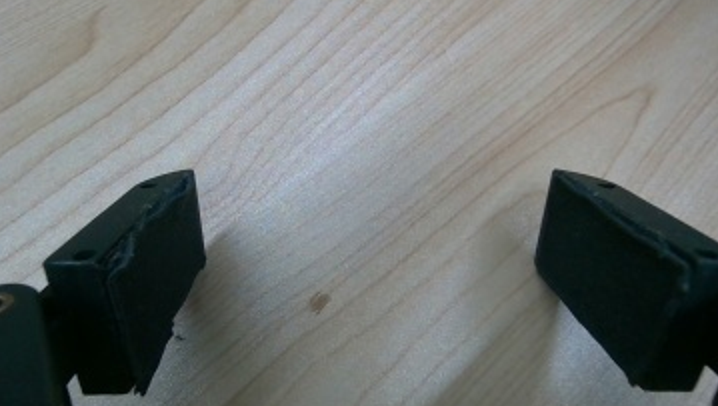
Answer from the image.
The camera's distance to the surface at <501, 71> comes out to 130 mm.
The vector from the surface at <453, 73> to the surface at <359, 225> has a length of 56 mm.
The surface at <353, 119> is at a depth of 121 mm.
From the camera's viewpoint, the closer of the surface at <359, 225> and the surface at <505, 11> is the surface at <359, 225>.
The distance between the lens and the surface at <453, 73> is 129 mm.
